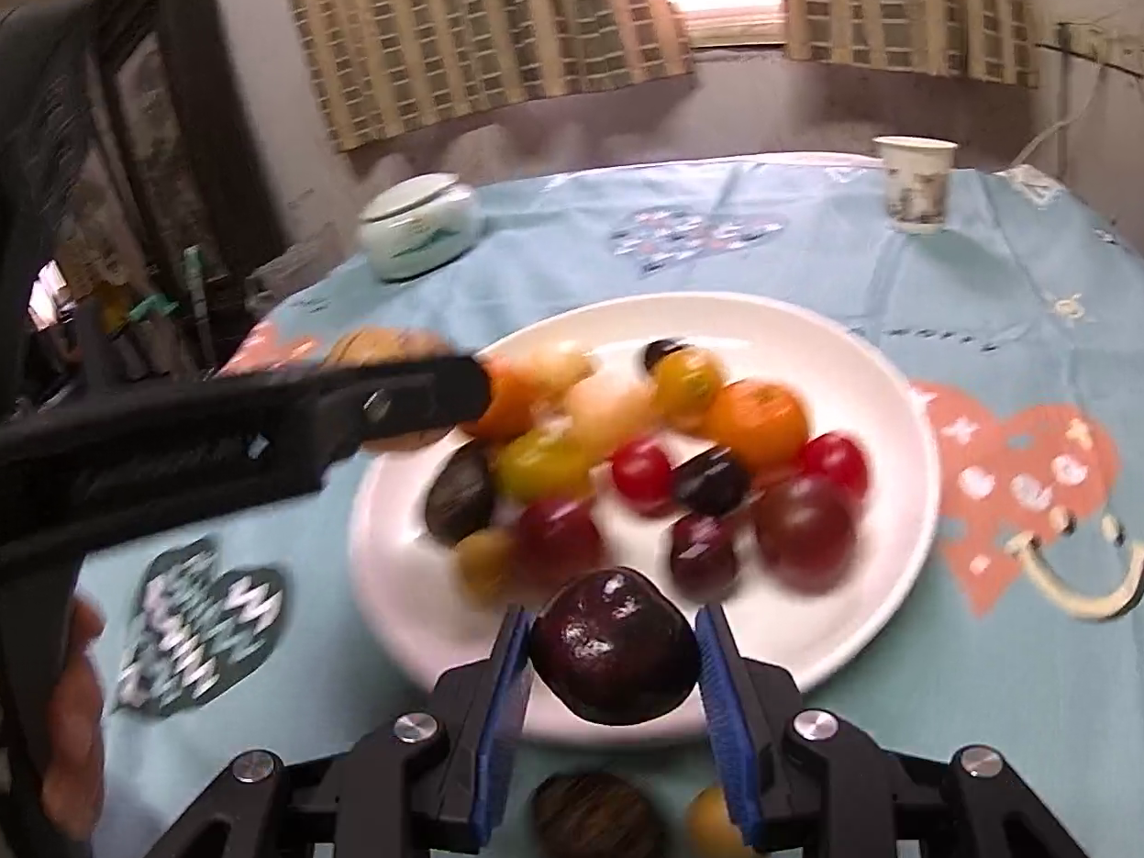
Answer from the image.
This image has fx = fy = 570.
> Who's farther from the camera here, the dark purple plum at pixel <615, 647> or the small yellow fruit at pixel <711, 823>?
the small yellow fruit
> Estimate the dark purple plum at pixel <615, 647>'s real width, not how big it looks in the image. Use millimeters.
34 mm
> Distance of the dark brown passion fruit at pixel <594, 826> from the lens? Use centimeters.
14.3 cm
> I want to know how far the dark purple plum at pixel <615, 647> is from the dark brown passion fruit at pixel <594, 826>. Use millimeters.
79 mm
